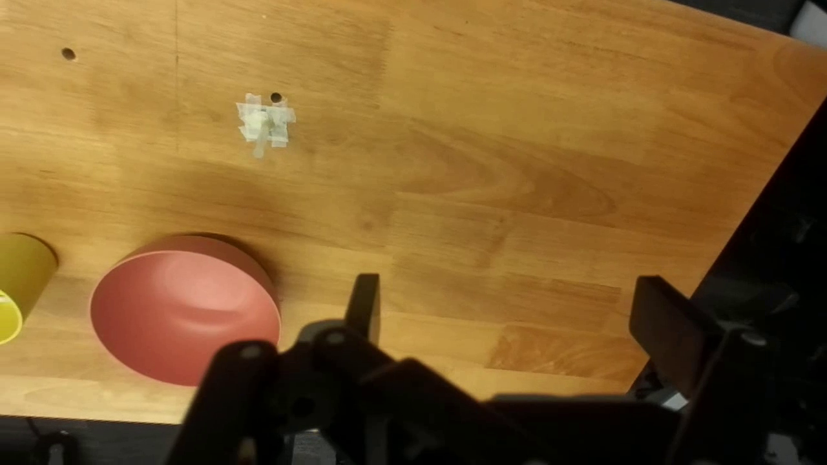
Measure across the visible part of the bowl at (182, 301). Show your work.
Physical size ≈ 16.8 cm
Opposite edges: (106, 348), (261, 267)
Size in the image = sqrt((261 - 106)^2 + (348 - 267)^2) = 175 px
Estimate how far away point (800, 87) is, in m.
0.456
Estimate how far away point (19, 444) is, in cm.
156.0
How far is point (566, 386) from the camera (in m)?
0.654
